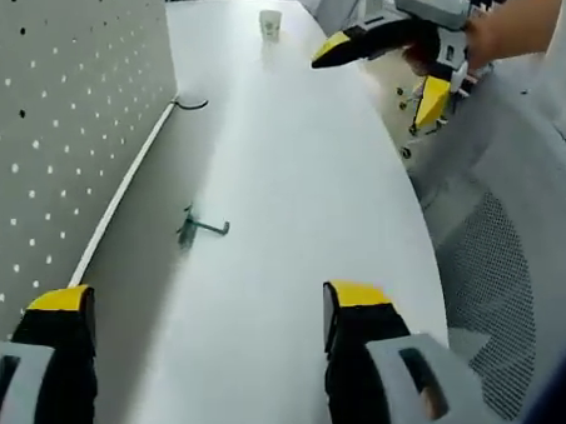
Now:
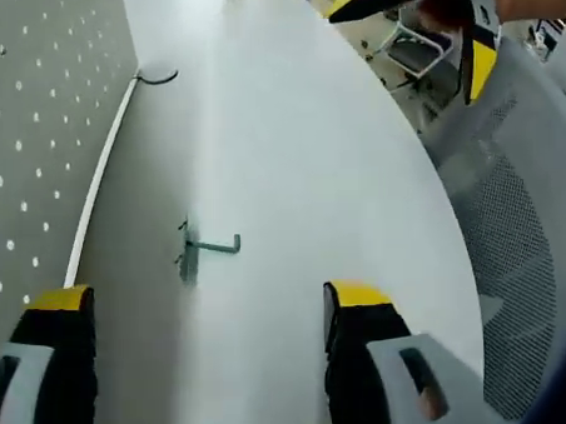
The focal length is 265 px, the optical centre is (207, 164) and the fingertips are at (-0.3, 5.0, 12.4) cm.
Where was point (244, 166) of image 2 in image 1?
[246, 174]
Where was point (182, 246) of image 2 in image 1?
[183, 222]
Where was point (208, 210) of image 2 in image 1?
[212, 198]
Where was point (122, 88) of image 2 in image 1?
[159, 110]
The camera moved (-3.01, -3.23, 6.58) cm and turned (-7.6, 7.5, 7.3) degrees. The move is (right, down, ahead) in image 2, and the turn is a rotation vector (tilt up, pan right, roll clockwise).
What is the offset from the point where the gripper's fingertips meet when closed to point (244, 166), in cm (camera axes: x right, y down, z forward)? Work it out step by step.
In image 1: (246, 174)
Lens distortion: small
Corrected for the turn = (246, 174) rotated by (7.6, -7.5, -7.3) degrees = (210, 136)
Disparity in x = 210 − 244 = -34 px
Pixels from centre = 210 − 207 = 3 px
Depth = (focal length × move right − pixels from centre × move ahead) / disparity = (265 × (-3.01) − 3 × 6.58) / (-34) = (-797.65 − 19.74) / (-34) = -817.39 / (-34) = 24.0 cm
Right of the camera = (x − centre x) × depth / focal length = (244 − 207) × 24.0 / 265 = 3.4 cm
Down from the camera = (y − centre y) × depth / focal length = (166 − 164) × 24.0 / 265 = 0.2 cm
From the fingertips = (right, down, depth) − fingertips = (3.4, 0.2, 24.0) − (-0.3, 5.0, 12.4) = (3.7, -4.8, 11.6) cm
Between the fingers? no
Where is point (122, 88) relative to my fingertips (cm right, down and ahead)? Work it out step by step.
In image 1: (159, 110)
Lens distortion: too large to triangulate
Depth by eye ≈ 29.5 cm
Right of the camera ≈ -10.1 cm
Down from the camera ≈ -9.1 cm
From the fingertips = (right, down, depth) − fingertips = (-10.1, -9.1, 29.5) − (-0.3, 5.0, 12.4) = (-9.8, -14.1, 17.1) cm
Between the fingers? no
